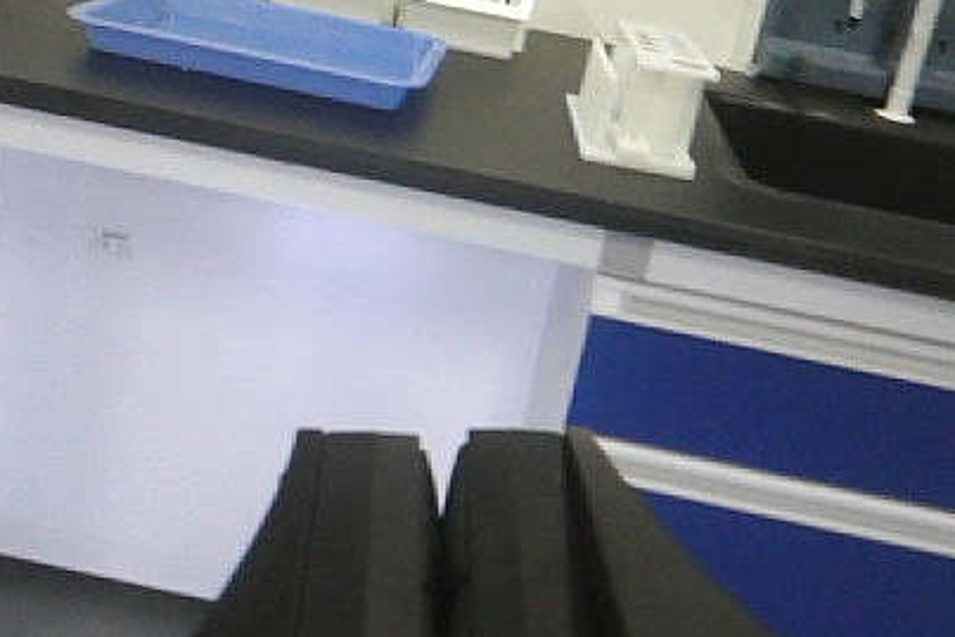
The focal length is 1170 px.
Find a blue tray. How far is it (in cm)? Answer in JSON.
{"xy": [299, 39], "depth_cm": 123.9}
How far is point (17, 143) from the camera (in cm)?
96.8
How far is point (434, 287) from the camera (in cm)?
135.1
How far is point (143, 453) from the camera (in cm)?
144.7
